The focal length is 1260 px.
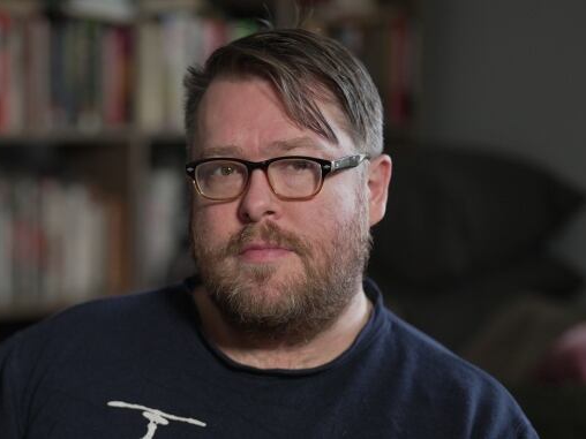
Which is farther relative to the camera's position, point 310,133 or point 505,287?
point 505,287

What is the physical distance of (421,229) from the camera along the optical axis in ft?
9.09

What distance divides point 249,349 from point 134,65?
1.79 metres

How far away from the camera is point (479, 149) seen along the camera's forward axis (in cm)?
328

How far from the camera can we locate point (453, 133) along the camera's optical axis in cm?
346

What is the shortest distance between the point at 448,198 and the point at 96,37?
94cm

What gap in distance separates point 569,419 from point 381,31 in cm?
188

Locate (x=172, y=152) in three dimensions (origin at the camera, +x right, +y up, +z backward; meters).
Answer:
(-0.32, 0.18, -3.36)

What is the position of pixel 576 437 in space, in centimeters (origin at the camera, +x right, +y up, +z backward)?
(39, -30, -175)

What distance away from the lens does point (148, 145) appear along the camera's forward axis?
3329 mm

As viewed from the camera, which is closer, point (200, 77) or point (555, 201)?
point (200, 77)

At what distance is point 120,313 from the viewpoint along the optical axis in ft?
4.99

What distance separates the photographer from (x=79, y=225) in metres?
3.11

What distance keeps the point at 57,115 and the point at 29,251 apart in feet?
1.09

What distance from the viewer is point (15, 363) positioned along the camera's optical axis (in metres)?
1.48

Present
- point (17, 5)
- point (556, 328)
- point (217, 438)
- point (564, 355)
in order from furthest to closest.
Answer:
point (17, 5), point (556, 328), point (564, 355), point (217, 438)

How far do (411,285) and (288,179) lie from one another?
4.82ft

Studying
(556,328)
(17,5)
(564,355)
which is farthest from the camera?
(17,5)

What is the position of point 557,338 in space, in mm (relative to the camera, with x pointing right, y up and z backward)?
(501, -225, -2392)

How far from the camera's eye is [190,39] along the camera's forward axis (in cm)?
319

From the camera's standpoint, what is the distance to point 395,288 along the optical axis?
281cm

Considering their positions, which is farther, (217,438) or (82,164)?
(82,164)

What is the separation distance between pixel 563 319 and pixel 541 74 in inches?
33.2
